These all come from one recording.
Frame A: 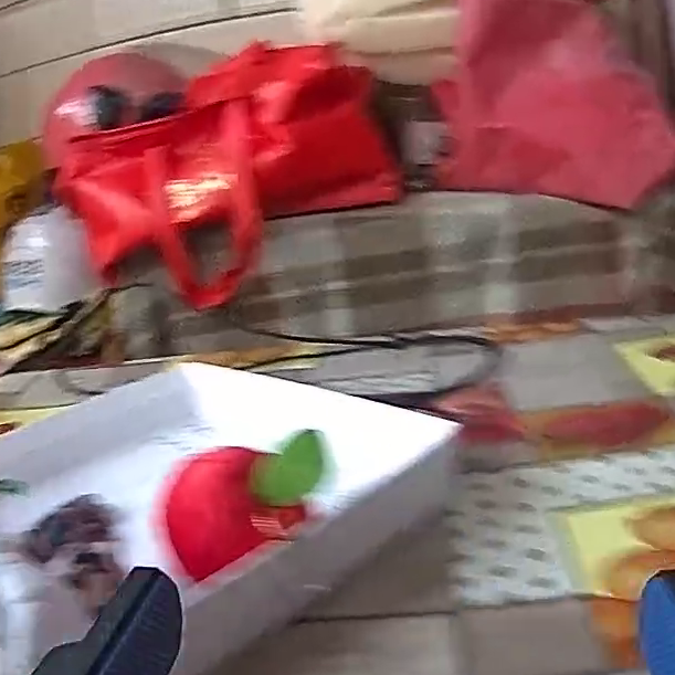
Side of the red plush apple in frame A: left.
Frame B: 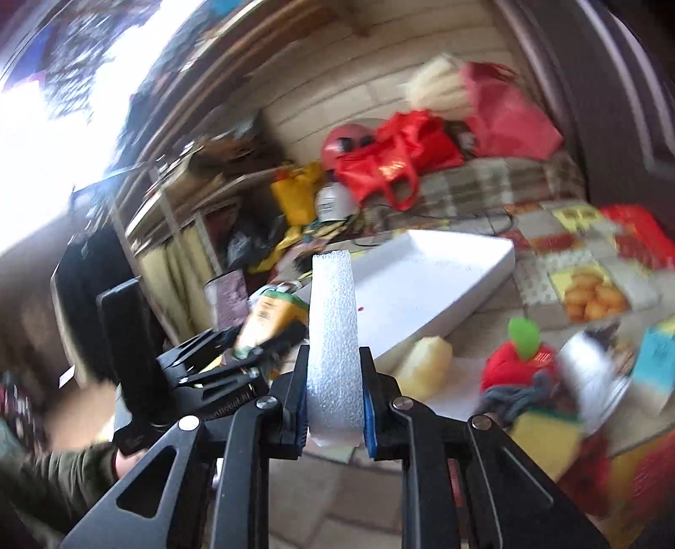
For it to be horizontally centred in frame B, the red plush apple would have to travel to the left.
